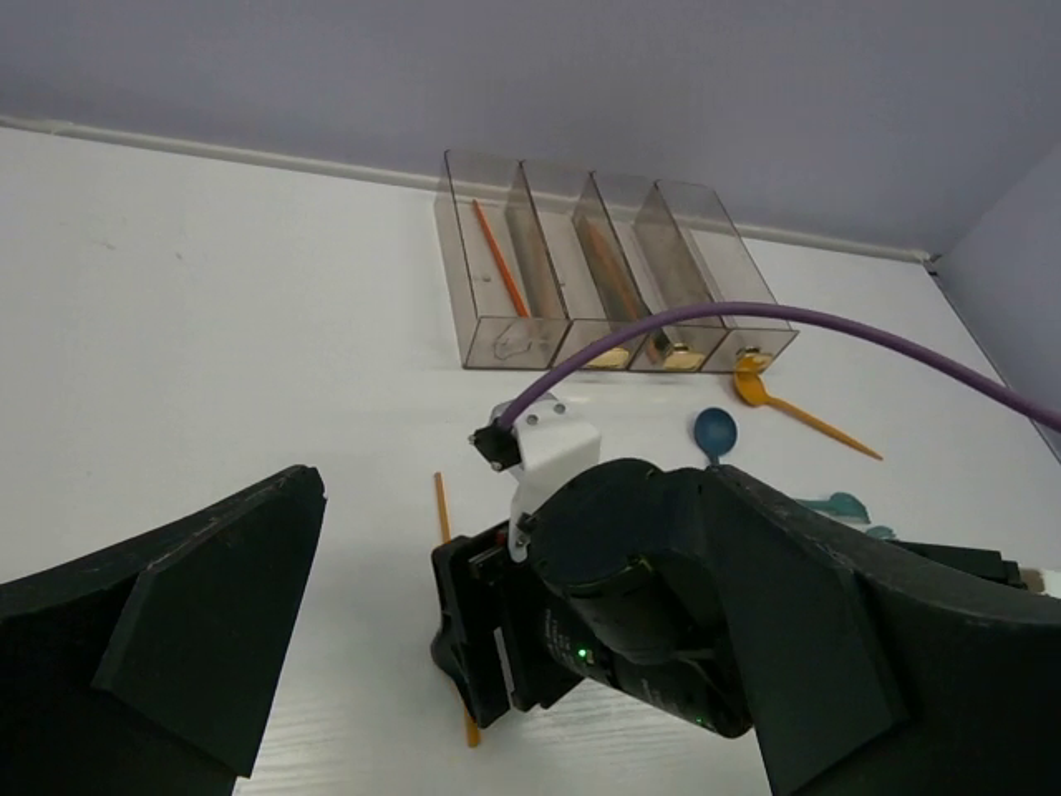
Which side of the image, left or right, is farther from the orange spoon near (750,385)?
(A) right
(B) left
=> (B)
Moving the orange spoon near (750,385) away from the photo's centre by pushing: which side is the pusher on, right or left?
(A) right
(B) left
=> (B)
